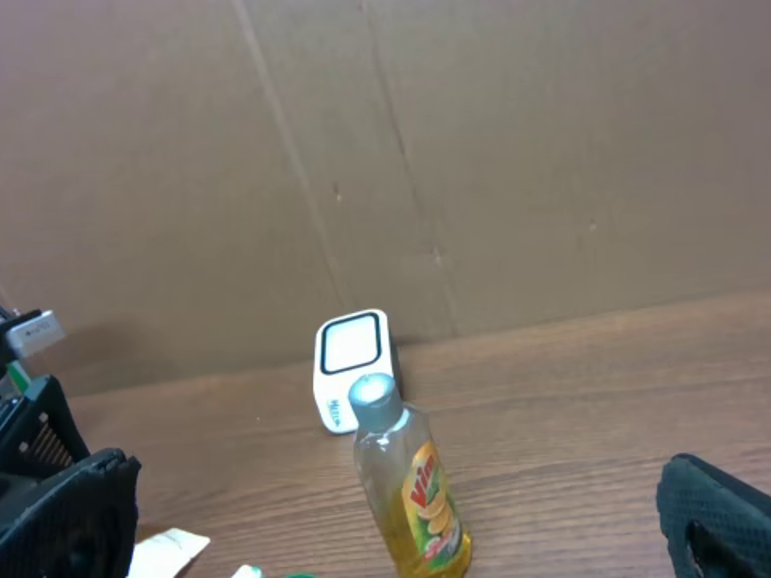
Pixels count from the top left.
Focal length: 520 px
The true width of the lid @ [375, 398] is 2.9 cm.
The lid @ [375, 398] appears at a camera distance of 31.5 cm.
